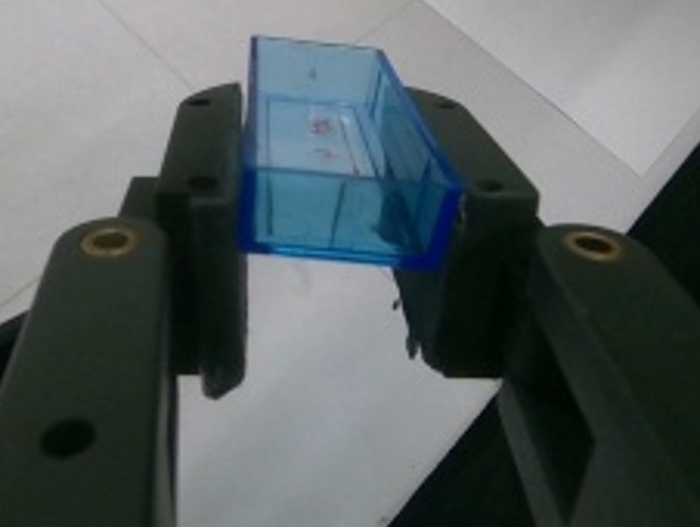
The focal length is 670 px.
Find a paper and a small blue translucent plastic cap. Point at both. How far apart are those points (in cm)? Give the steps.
Paper: at (614, 23), depth: about 25.8 cm
Small blue translucent plastic cap: at (348, 181), depth: about 8.8 cm
Offset across the image: about 14.0 cm
Depth offset = 25.8 - 8.8 = 17.0 cm
Straight-line distance = sqrt(offset across the image^2 + depth offset^2) = sqrt(14.0^2 + 17.0^2) = 22.0 cm
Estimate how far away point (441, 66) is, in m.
0.237
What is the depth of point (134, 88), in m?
0.214
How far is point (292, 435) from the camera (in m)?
0.171
